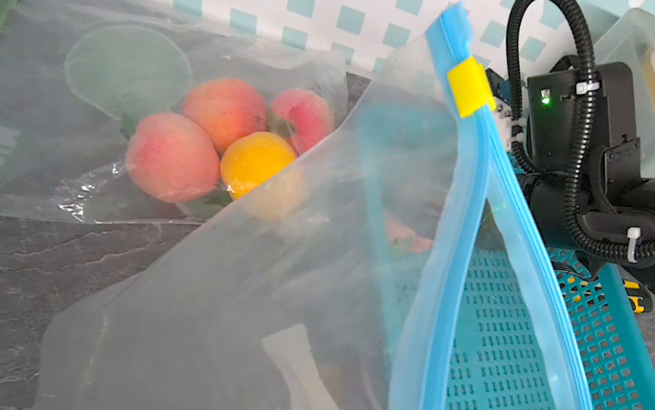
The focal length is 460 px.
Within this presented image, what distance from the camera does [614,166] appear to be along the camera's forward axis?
27.4 centimetres

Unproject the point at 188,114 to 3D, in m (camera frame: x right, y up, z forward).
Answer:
(-0.116, 0.071, 0.469)

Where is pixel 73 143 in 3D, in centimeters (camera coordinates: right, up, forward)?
(-20.8, 4.3, 47.3)

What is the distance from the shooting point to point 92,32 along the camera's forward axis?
539 mm

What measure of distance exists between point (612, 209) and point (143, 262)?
371mm

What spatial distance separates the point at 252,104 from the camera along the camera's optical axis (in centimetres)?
47.4

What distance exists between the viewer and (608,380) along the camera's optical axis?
0.39 m

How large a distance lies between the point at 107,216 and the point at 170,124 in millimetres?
90

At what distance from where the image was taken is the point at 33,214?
1.412 feet

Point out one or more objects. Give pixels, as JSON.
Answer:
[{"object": "zip-top bag", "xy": [216, 337]}]

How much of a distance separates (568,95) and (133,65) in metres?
0.42

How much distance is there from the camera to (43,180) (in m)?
0.45

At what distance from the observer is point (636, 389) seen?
36.1 cm

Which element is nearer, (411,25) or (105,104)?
(105,104)

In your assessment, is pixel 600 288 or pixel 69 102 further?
pixel 69 102

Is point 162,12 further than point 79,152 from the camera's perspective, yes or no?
Yes

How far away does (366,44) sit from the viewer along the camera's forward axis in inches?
25.25

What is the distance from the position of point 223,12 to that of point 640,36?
19.15 inches
